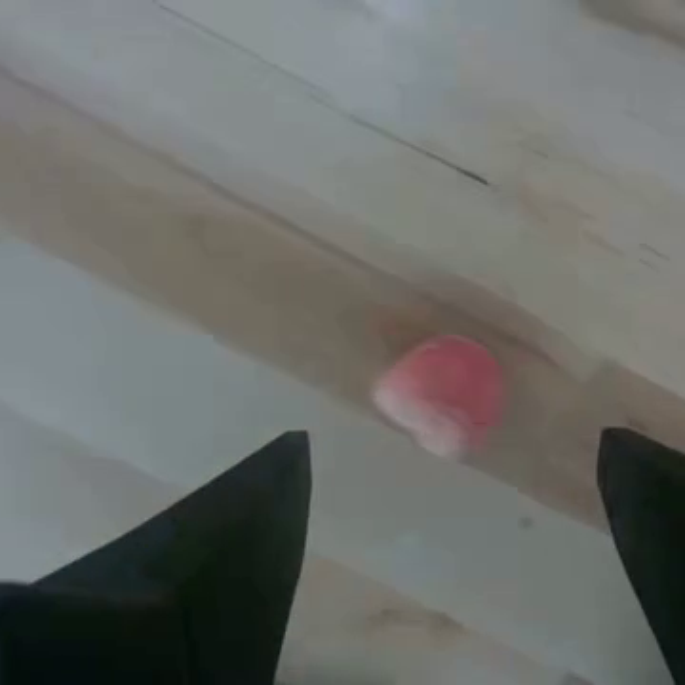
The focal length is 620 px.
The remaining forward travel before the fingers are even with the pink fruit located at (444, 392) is 4.2 centimetres.
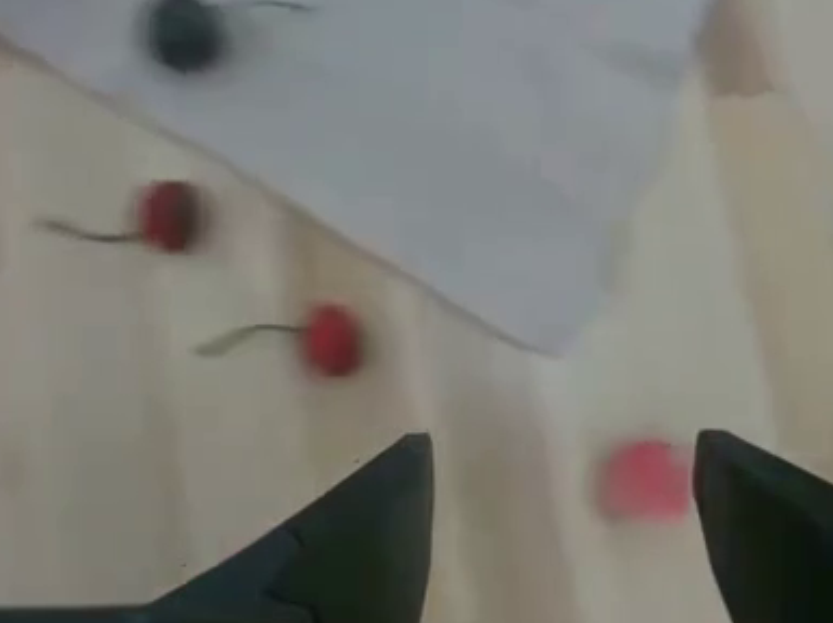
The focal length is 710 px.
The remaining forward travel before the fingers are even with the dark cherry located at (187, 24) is 15.3 centimetres.
